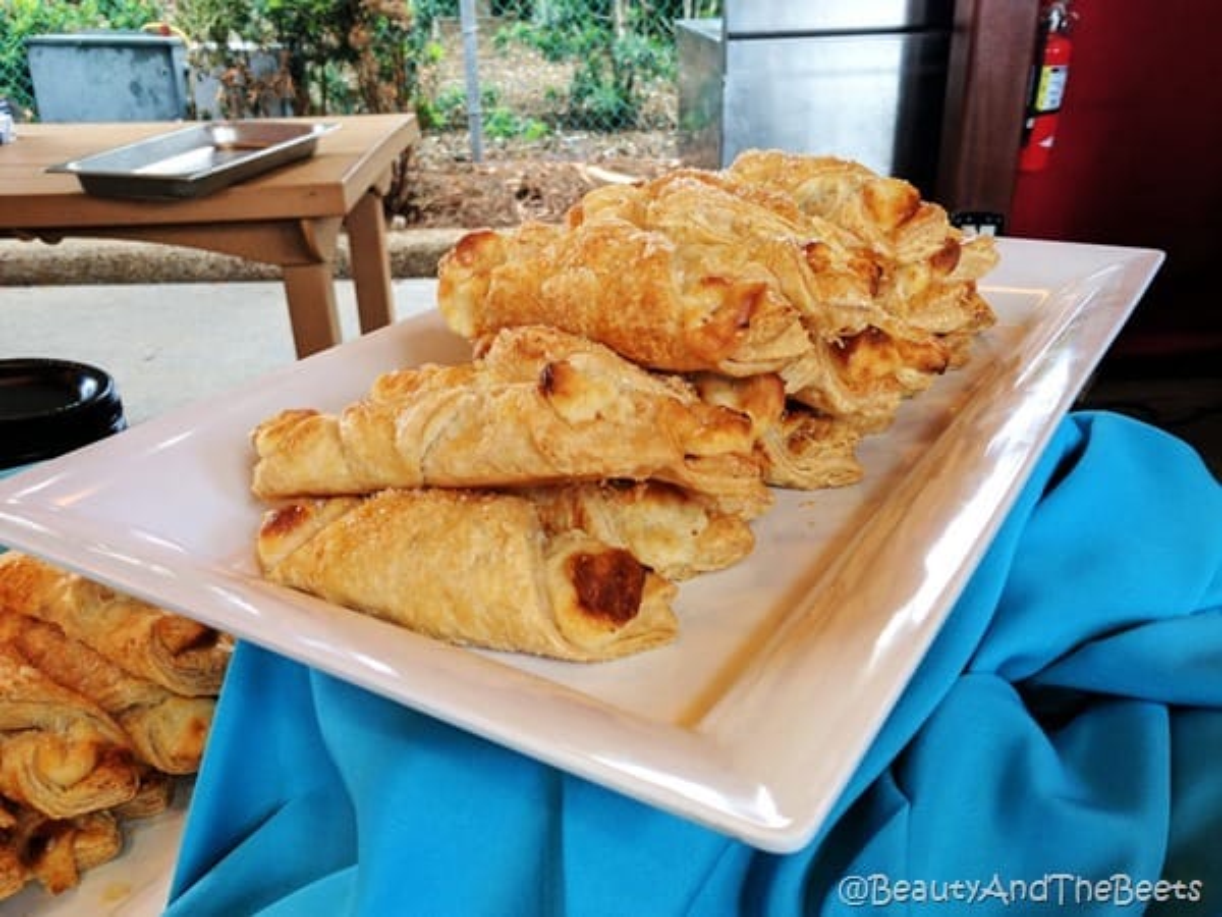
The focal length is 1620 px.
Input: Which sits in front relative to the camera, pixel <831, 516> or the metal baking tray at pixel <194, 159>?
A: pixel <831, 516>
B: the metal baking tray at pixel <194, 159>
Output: A
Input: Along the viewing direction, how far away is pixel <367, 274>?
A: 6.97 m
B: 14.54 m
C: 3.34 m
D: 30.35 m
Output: C
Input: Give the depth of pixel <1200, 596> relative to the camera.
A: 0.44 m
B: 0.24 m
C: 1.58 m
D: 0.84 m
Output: C
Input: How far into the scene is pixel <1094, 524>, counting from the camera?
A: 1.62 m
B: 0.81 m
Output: A
